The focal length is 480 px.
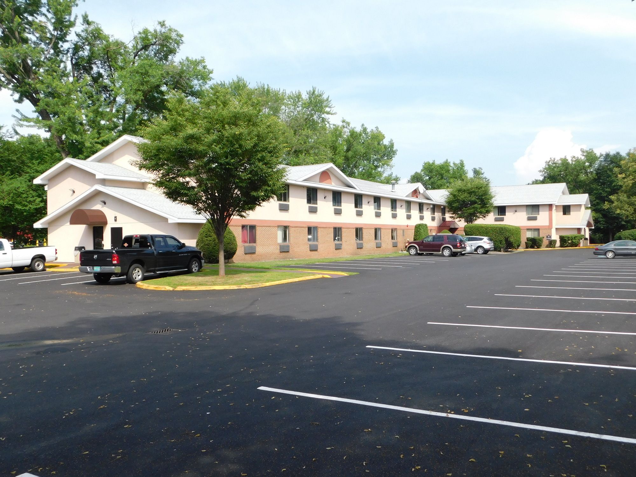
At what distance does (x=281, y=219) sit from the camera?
113 ft

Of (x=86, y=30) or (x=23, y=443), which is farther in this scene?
(x=86, y=30)

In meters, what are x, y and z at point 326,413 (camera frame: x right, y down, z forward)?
(0.09, 1.82, 5.04)

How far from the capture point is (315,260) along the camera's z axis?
32719 millimetres

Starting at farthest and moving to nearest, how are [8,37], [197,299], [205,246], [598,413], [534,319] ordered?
[8,37] > [205,246] > [197,299] > [534,319] > [598,413]

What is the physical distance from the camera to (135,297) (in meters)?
15.1

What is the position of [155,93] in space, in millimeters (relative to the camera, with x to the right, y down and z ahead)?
(-16320, -14654, 48812)

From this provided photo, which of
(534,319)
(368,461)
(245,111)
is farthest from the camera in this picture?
(245,111)

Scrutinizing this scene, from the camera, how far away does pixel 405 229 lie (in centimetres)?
5072

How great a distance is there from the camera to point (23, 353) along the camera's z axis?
315 inches

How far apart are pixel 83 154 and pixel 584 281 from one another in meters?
40.2

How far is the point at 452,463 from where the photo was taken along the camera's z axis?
3.91 meters

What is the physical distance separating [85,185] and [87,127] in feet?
46.4

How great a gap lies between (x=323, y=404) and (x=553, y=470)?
7.69 feet

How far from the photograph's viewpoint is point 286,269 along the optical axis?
24.1 m

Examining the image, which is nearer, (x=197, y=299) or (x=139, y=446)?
(x=139, y=446)

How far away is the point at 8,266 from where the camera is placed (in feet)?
80.4

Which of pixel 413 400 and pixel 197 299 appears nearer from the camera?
pixel 413 400

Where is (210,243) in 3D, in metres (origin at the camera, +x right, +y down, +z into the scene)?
(-6.00, 0.26, 27.02)

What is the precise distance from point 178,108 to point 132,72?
31269 millimetres

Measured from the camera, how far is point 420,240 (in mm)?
43875

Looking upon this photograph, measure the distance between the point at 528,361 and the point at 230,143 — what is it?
13205mm

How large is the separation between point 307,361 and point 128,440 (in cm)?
313
